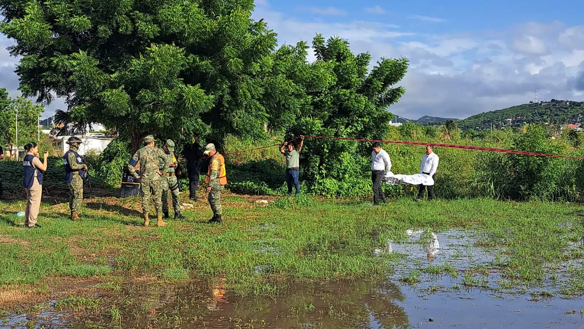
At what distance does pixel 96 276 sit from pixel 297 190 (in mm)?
9367

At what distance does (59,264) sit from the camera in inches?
317

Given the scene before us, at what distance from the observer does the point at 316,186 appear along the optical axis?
57.3 ft

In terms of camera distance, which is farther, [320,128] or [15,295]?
[320,128]

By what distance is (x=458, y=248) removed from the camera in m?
9.38

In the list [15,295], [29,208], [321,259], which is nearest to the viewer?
[15,295]

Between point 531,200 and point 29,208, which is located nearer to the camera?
point 29,208

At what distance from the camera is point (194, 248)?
9234 mm

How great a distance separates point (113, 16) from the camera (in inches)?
519

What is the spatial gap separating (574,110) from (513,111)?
11840mm

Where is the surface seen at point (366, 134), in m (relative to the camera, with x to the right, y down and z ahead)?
(2.40, -0.96, 17.80)

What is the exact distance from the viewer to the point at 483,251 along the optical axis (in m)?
9.12

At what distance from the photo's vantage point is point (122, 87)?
12.6 meters

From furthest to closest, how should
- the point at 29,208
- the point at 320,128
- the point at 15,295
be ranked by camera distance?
the point at 320,128
the point at 29,208
the point at 15,295

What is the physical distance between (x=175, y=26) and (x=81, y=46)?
8.35 feet

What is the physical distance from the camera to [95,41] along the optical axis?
13.6m

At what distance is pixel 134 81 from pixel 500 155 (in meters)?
10.9

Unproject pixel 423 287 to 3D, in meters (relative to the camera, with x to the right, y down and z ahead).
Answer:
(1.65, 1.55, 6.97)

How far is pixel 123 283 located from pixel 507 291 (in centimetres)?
487

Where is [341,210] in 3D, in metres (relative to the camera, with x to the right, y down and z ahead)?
(1.27, 1.16, 14.09)

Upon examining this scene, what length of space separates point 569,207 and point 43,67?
13656 millimetres

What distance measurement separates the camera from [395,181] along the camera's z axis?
48.8 feet

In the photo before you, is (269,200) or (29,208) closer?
(29,208)
